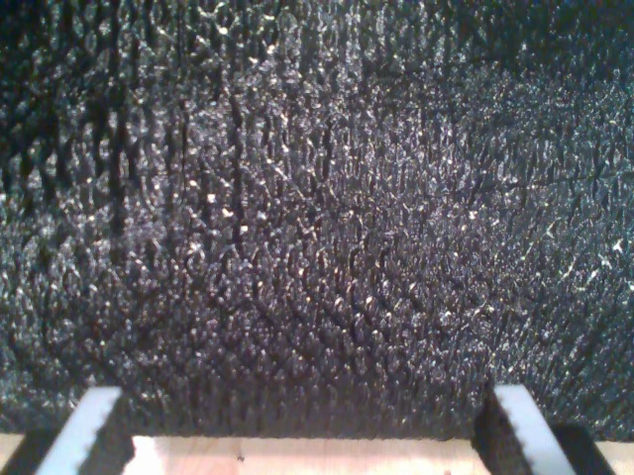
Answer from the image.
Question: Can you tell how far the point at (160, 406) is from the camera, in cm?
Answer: 23.3

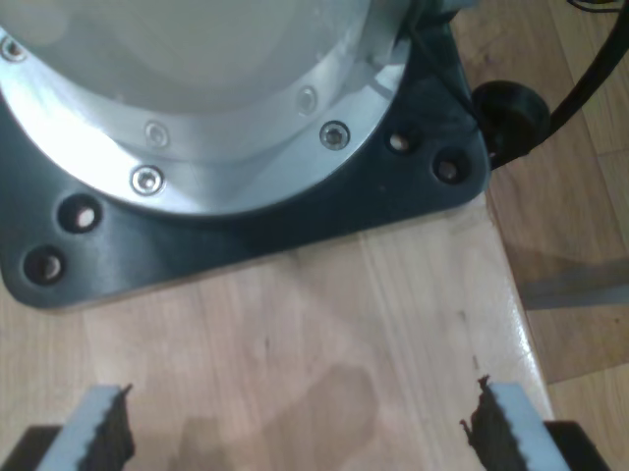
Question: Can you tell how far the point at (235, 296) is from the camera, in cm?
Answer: 18.0

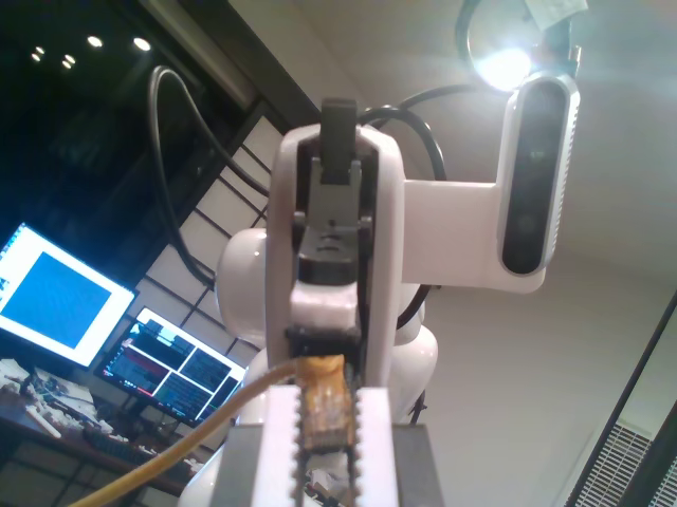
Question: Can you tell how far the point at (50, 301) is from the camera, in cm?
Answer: 203.9

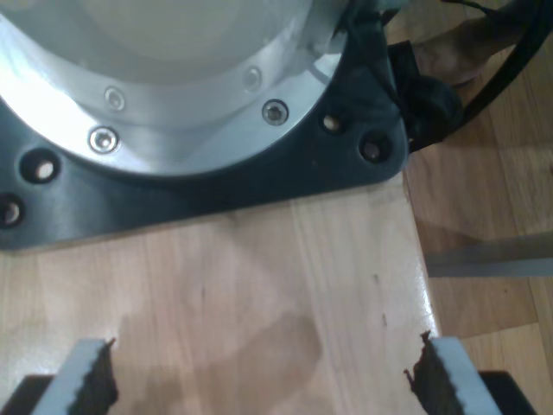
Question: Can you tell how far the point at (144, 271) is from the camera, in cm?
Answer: 17.5

